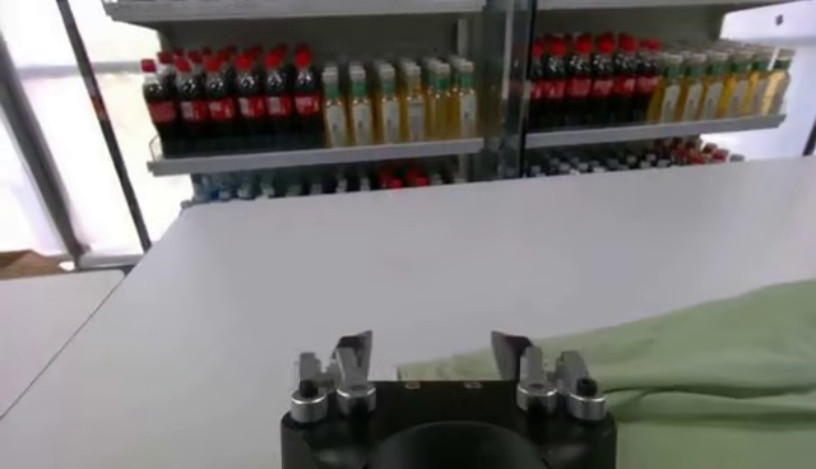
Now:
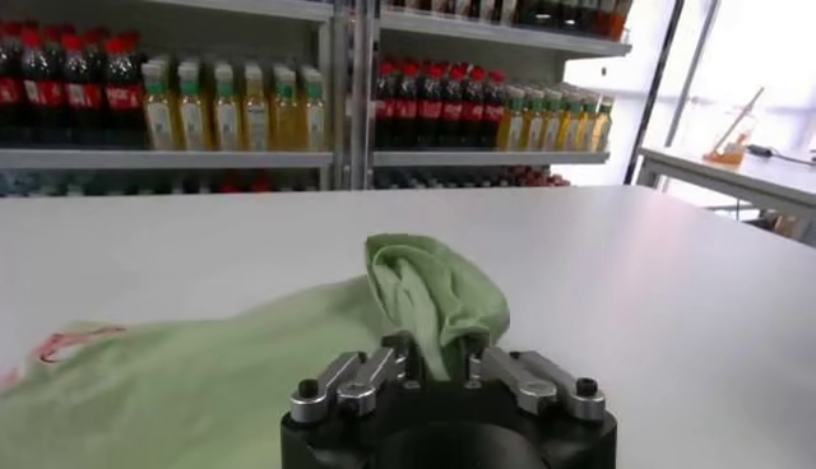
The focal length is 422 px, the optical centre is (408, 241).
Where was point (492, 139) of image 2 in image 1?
[644, 112]
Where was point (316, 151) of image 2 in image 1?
[467, 137]
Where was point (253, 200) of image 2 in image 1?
[459, 190]
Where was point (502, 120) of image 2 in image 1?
[656, 90]
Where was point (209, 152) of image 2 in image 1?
[375, 145]
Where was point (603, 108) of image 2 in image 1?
[779, 64]
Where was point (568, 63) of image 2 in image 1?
[728, 16]
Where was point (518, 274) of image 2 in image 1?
[743, 253]
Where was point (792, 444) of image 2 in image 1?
out of view
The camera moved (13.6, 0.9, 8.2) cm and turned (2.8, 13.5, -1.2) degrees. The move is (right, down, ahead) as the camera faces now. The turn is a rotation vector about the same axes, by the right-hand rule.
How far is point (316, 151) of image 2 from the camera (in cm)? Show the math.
Match in image 1: (467, 137)
Lens distortion: small
Without the rotation = (467, 137) rotated by (-2.8, -13.5, 1.2) degrees = (369, 159)
Disparity in x = 369 − 316 = 53 px
Pixels from centre = 369 − 408 = -39 px
Depth = (focal length × move right − pixels from centre × move ahead) ÷ disparity = (422 × 13.6 − (-39) × 8.2) ÷ 53 = (5739.2 − (-319.8)) ÷ 53 = 6059 ÷ 53 = 114.3 cm
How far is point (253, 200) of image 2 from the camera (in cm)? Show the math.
Match in image 1: (459, 190)
Lens distortion: small
Without the rotation = (459, 190) rotated by (-2.8, -13.5, 1.2) degrees = (360, 211)
Disparity in x = 360 − 253 = 107 px
Pixels from centre = 360 − 408 = -48 px
Depth = (focal length × move right − pixels from centre × move ahead) ÷ disparity = (422 × 13.6 − (-48) × 8.2) ÷ 107 = (5739.2 − (-393.6)) ÷ 107 = 6132.8 ÷ 107 = 57.3 cm
